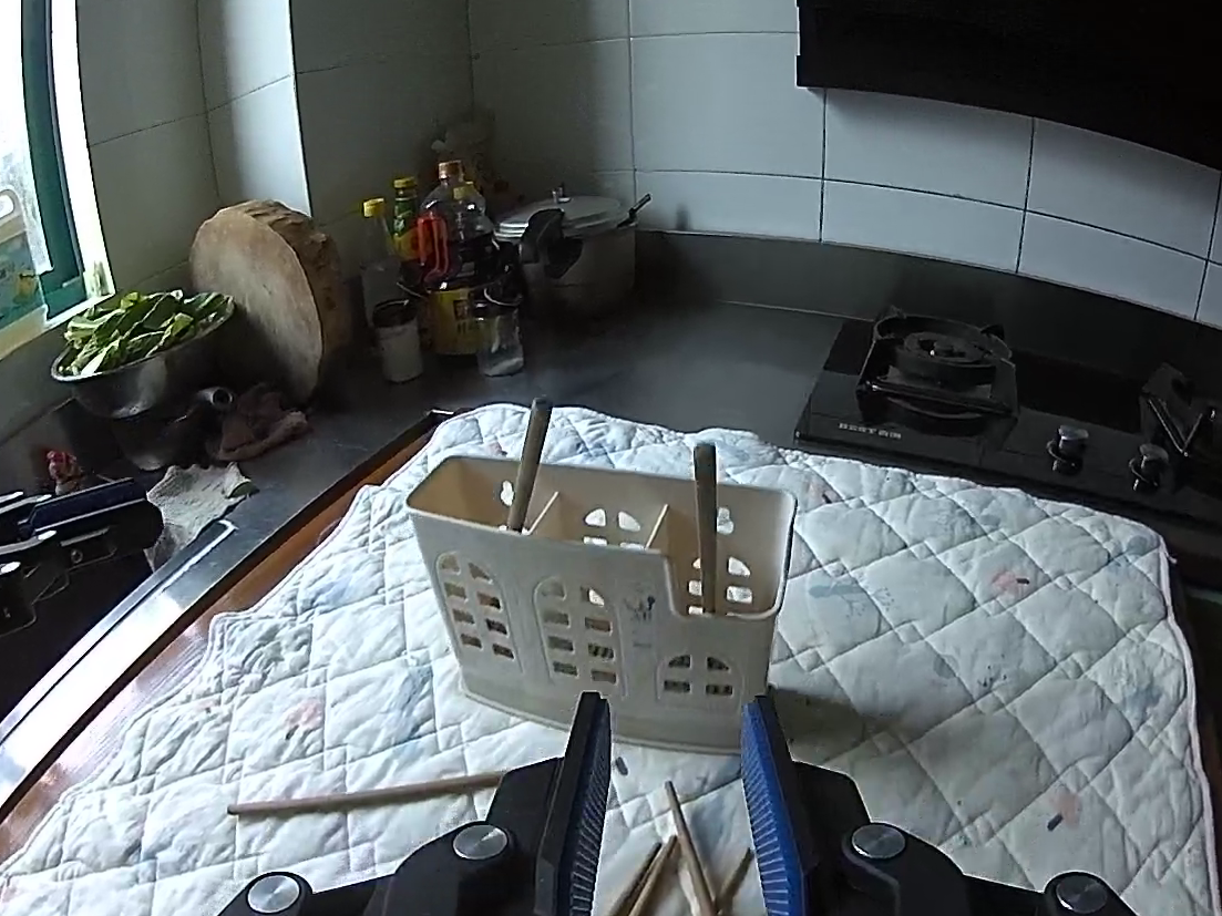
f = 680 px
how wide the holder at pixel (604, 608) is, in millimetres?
124 millimetres
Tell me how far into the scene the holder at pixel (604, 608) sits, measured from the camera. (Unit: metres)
0.327 metres
